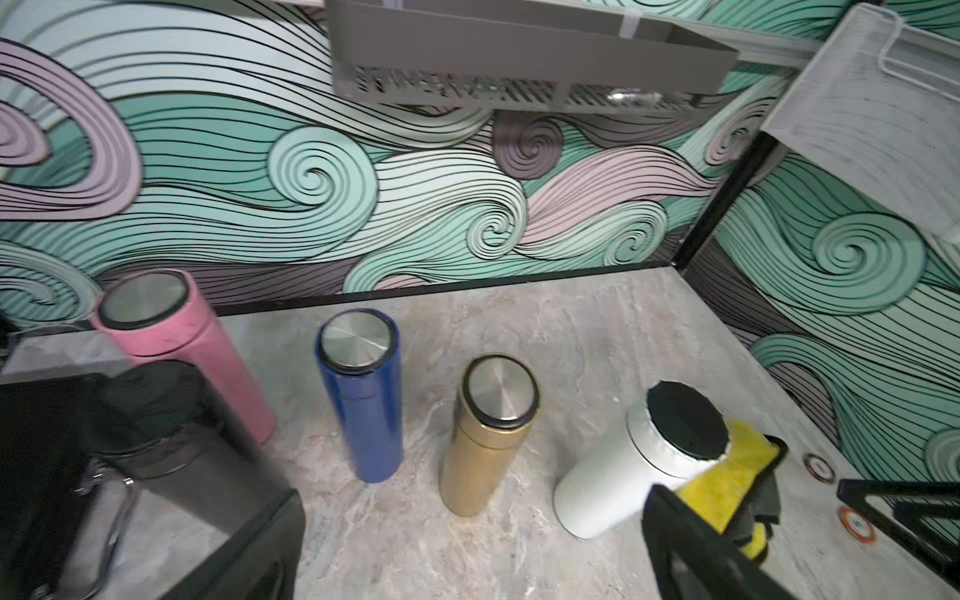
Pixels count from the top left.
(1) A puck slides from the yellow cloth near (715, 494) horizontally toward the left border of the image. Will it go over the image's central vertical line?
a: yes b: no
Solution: a
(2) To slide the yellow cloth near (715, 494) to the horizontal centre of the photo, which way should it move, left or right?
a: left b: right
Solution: a
